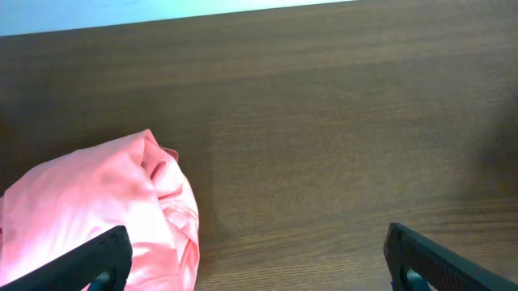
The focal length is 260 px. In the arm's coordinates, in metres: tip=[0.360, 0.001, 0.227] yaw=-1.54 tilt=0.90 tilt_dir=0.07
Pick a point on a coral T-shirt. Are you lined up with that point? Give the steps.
Coral T-shirt: pixel (106, 201)
Spot straight below the gripper: (266, 259)
Error right in the image ≈ -0.151 m
Error up in the image ≈ 0.047 m
Image right, in the arm's axes = (cos(yaw), sin(yaw)) = (cos(-1.54), sin(-1.54)) = (0.031, -1.000)
Image up, in the arm's axes = (-sin(yaw), cos(yaw)) = (1.000, 0.031)
Move = error right * image right + error up * image up = -0.151 * (0.031, -1.000) + 0.047 * (1.000, 0.031) = (0.042, 0.152) m
Goal = tip + move = (0.360, 0.001) + (0.042, 0.152) = (0.402, 0.153) m
Length of the move = sqrt(0.042^2 + 0.152^2) = 0.158 m
Lined up (within 0.02 m)? 0.158 >= 0.02, so no
